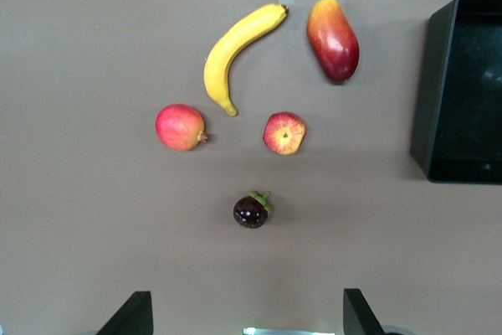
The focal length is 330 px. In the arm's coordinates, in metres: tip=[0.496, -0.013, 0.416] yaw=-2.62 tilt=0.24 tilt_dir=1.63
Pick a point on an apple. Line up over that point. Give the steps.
Apple: at (284, 131)
Going straight down, the gripper lands at: (287, 145)
Error right in the image ≈ -0.004 m
Error up in the image ≈ 0.021 m
Image right, in the arm's axes = (cos(yaw), sin(yaw)) = (cos(-2.62), sin(-2.62)) = (-0.867, -0.498)
Image up, in the arm's axes = (-sin(yaw), cos(yaw)) = (0.498, -0.867)
Move = error right × image right + error up × image up = -0.004 × (-0.867, -0.498) + 0.021 × (0.498, -0.867) = (0.014, -0.016) m
Target = tip + move = (0.496, -0.013) + (0.014, -0.016) = (0.510, -0.029) m
Length of the move = √(0.014² + (-0.016)²) = 0.021 m
Lined up already (within 0.02 m)? 0.021 ≥ 0.02, so no
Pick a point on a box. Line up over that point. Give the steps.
Box: at (427, 96)
Going straight down, the gripper lands at: (287, 145)
Error right in the image ≈ 0.202 m
Error up in the image ≈ 0.072 m
Image right, in the arm's axes = (cos(yaw), sin(yaw)) = (cos(-2.62), sin(-2.62)) = (-0.867, -0.498)
Image up, in the arm's axes = (-sin(yaw), cos(yaw)) = (0.498, -0.867)
Move = error right × image right + error up × image up = 0.202 × (-0.867, -0.498) + 0.072 × (0.498, -0.867) = (-0.139, -0.163) m
Target = tip + move = (0.496, -0.013) + (-0.139, -0.163) = (0.357, -0.176) m
Length of the move = √((-0.139)² + (-0.163)²) = 0.214 m
Lined up already (within 0.02 m)? 0.214 ≥ 0.02, so no
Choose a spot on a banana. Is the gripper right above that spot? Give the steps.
Banana: at (237, 50)
Going straight down, the gripper lands at: (287, 145)
Error right in the image ≈ -0.079 m
Error up in the image ≈ 0.143 m
Image right, in the arm's axes = (cos(yaw), sin(yaw)) = (cos(-2.62), sin(-2.62)) = (-0.867, -0.498)
Image up, in the arm's axes = (-sin(yaw), cos(yaw)) = (0.498, -0.867)
Move = error right × image right + error up × image up = -0.079 × (-0.867, -0.498) + 0.143 × (0.498, -0.867) = (0.140, -0.085) m
Target = tip + move = (0.496, -0.013) + (0.140, -0.085) = (0.636, -0.098) m
Length of the move = √(0.140² + (-0.085)²) = 0.164 m
Lined up (within 0.02 m)? 0.164 ≥ 0.02, so no
